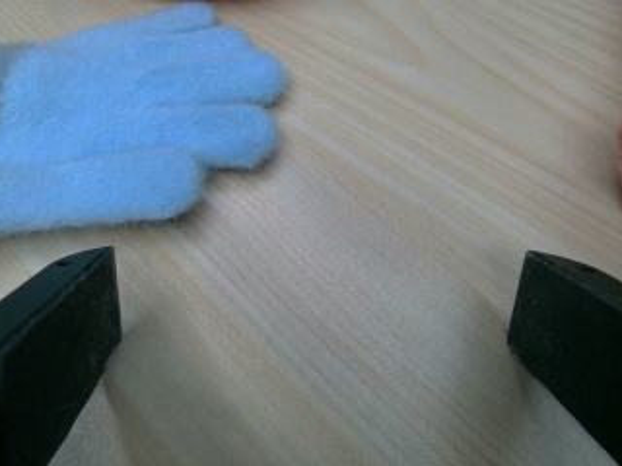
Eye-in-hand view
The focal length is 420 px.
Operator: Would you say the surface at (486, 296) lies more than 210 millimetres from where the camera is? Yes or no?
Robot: no
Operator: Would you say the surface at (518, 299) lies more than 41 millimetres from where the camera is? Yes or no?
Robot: yes
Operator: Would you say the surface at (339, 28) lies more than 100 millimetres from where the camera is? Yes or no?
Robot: yes
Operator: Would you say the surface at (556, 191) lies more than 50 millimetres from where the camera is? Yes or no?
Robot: yes
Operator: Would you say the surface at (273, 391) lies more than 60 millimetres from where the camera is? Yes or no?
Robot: yes
